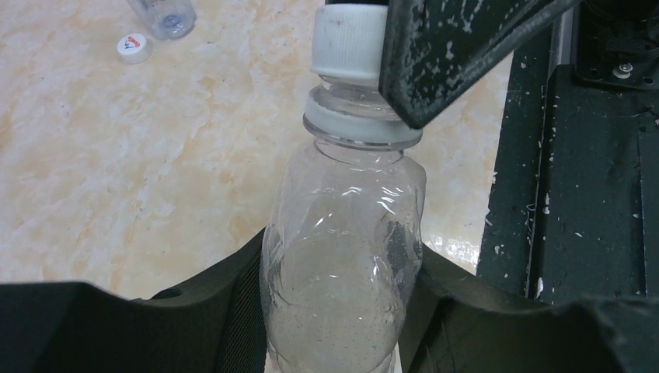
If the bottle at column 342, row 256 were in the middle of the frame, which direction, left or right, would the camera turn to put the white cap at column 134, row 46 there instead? left
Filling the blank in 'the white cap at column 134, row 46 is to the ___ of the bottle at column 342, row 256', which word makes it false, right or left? right
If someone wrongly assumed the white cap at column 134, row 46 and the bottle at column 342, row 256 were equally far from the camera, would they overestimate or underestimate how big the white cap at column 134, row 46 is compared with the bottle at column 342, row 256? underestimate
